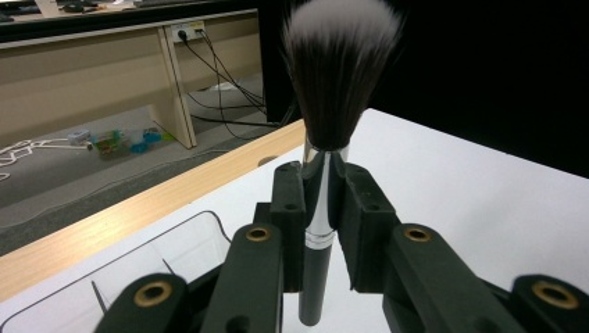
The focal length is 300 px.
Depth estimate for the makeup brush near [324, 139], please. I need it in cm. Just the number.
8.7
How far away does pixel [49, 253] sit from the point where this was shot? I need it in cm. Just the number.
35.1
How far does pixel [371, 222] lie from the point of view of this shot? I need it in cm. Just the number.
7.5
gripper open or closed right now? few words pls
Closed around a brush handle
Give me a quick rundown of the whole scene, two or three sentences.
Black gripper fingers hold a makeup brush upright, with its dark, light-tipped bristles at the top, over a white tabletop with a wooden edge. A clear divided tray sits on the table at the lower left. Behind it are a desk, a power outlet with black cables, and some small colorful items on a grey carpet.
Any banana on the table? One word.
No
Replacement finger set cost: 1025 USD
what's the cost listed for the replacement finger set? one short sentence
The replacement finger set costs 1025 USD.
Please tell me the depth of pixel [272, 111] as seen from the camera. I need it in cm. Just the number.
165.1
